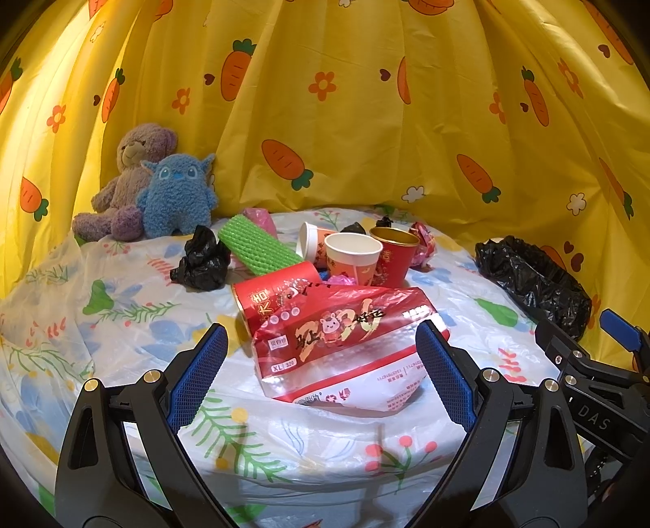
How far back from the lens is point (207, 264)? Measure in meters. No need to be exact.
0.31
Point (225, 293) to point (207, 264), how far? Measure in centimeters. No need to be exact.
5
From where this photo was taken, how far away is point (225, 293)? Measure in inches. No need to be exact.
12
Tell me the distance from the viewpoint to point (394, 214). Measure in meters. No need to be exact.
0.68
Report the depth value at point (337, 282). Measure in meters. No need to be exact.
0.27
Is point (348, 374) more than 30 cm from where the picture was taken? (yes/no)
No.
